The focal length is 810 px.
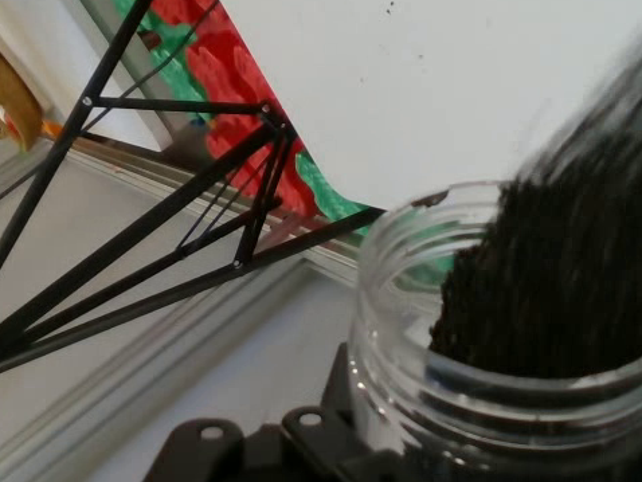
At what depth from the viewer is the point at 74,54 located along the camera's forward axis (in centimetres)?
134.1

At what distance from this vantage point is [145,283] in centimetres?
135.5

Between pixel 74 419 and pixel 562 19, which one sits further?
pixel 74 419

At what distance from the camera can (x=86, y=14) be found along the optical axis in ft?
3.955

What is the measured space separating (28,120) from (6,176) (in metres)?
0.552

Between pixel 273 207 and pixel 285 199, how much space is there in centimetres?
5.1

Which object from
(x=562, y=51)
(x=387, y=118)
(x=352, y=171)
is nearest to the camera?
(x=562, y=51)

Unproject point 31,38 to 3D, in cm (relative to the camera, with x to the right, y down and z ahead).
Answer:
(-54.4, -38.2, 154.2)

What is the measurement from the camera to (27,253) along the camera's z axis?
1.905m

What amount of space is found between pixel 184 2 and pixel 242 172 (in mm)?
327

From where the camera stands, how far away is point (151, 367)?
3.504ft

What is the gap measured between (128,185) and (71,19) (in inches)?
30.47

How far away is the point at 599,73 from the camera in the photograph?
0.419m

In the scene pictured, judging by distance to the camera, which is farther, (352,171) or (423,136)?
(352,171)

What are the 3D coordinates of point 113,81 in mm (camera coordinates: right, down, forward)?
(-319, -246, 1255)

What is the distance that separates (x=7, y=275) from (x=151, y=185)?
0.400 m

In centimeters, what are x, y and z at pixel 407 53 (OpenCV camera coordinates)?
(5.8, -12.7, 54.8)

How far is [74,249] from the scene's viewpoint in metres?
1.778

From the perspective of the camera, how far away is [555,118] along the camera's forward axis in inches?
18.48

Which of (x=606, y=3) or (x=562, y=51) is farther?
(x=562, y=51)

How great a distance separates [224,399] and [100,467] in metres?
0.180

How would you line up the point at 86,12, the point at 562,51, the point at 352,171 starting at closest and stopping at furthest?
the point at 562,51, the point at 352,171, the point at 86,12

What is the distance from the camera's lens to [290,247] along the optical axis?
0.811 m
